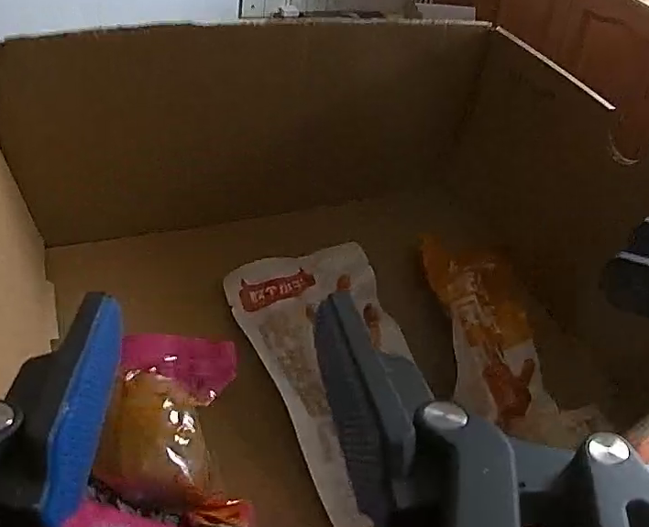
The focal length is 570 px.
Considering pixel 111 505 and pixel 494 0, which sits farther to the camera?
pixel 494 0

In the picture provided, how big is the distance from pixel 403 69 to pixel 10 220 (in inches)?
8.87

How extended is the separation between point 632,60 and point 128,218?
1497 millimetres

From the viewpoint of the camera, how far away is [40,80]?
224 mm

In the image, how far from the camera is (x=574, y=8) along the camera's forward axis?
1450mm

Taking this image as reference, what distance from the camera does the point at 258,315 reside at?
0.276 meters

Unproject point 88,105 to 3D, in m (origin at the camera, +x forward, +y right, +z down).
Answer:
(0.243, -0.112, -0.074)

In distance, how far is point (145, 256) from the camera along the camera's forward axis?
302 mm

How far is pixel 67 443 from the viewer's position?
74 millimetres

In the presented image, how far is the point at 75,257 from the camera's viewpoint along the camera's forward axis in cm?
28.8

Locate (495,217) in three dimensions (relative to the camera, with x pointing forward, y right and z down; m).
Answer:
(0.351, 0.110, -0.026)

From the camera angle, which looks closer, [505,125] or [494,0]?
[505,125]

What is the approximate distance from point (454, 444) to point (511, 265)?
0.281m

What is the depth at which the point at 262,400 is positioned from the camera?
0.250 m

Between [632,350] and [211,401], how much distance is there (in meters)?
0.213

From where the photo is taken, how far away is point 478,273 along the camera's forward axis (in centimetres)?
31.6

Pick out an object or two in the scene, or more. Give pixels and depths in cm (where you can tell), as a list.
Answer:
- open cardboard box (244,126): 29.0 cm
- brown snack (159,436): 19.3 cm
- orange pack (482,336): 26.7 cm
- long white pack (316,336)
